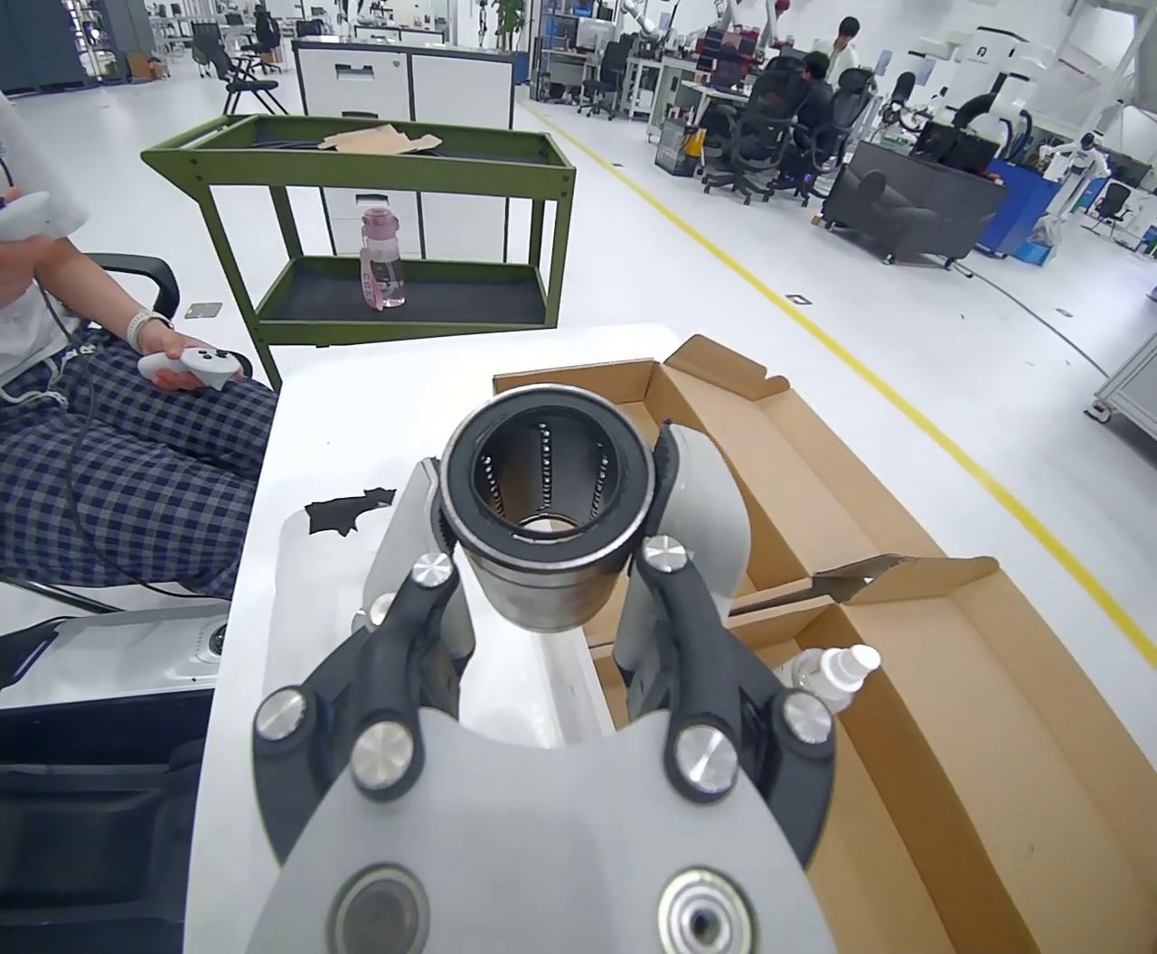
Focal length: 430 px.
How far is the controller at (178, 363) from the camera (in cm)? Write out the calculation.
Real size: about 12.5 cm
Edge pixels: (141, 358), (236, 371)
Apparent size = sqrt((236 - 141)^2 + (371 - 358)^2) = 96 px
Distance = focal length * real size / apparent size = 430 * 12.5 / 96 = 56.0 cm
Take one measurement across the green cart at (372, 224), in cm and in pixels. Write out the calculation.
Real size: about 66.4 cm
Edge pixels: (218, 258), (573, 181)
Apparent size = sqrt((573 - 218)^2 + (258 - 181)^2) = 363 px
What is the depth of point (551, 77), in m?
4.966
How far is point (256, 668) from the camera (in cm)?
33.3
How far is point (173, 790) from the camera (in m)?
0.503
